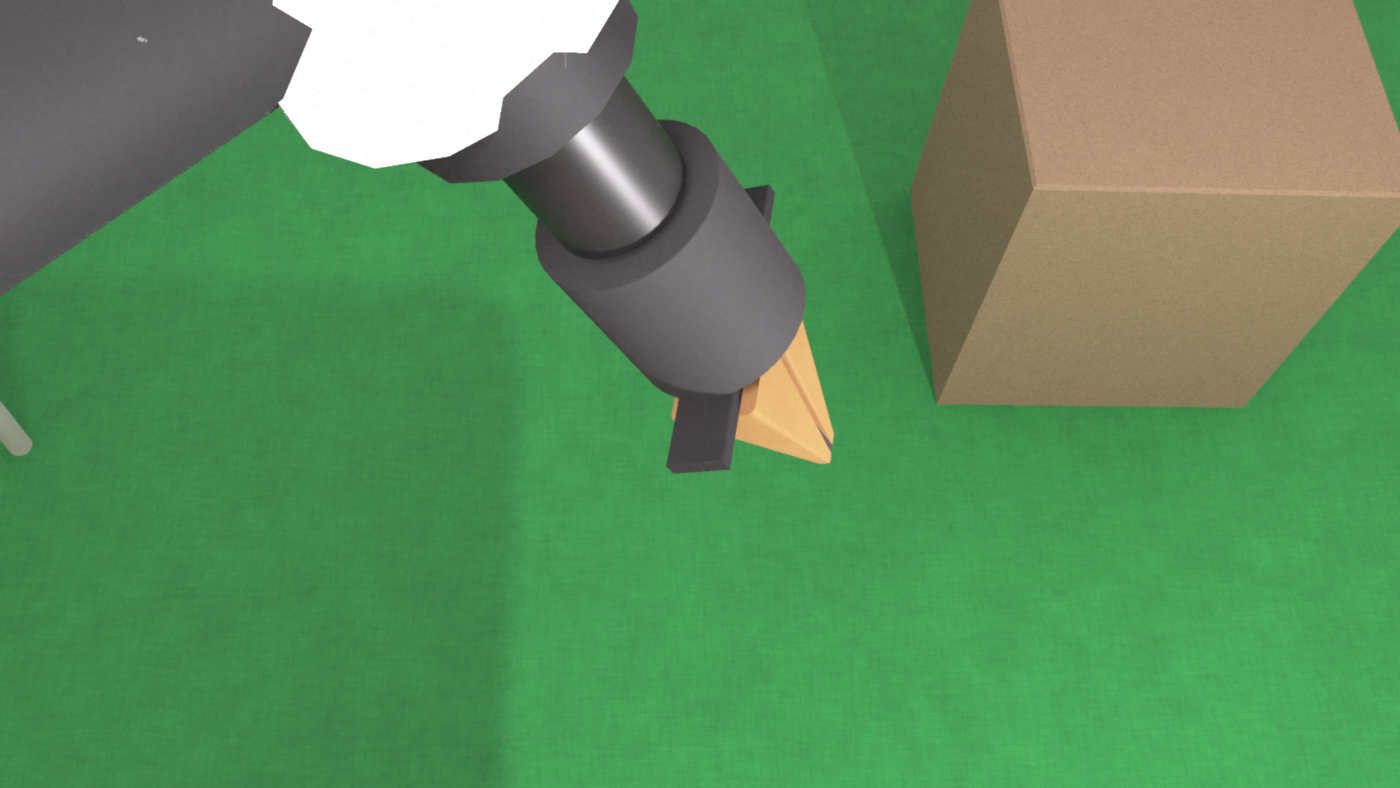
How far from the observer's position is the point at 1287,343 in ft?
5.675

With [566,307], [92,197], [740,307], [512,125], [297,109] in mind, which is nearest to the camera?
[92,197]

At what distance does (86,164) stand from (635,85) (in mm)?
1924

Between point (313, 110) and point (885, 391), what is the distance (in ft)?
5.310

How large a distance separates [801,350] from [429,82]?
209 mm

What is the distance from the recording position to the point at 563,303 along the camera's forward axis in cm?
189.2

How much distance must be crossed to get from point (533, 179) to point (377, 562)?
1409 millimetres

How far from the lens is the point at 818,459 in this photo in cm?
49.6

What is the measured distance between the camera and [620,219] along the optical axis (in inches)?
14.36

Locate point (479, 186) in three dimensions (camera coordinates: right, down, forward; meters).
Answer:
(-0.321, -0.302, 1.982)

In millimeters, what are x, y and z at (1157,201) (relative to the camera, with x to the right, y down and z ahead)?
(492, -207, 1463)

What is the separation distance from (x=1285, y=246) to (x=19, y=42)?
1.543 meters

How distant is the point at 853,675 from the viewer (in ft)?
5.432

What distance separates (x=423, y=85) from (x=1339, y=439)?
1.840 m

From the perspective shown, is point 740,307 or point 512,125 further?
point 740,307

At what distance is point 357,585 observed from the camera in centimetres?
167.0

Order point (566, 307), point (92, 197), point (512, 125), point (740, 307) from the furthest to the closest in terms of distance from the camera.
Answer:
point (566, 307), point (740, 307), point (512, 125), point (92, 197)

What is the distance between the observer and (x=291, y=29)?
25.2 cm

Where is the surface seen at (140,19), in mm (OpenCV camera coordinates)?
(-92, -62, 225)

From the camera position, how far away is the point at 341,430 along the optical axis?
1773 mm

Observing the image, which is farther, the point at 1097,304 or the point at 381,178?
the point at 381,178

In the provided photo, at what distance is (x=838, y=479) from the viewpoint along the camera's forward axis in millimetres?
1786

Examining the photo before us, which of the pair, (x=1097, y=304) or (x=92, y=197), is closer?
(x=92, y=197)
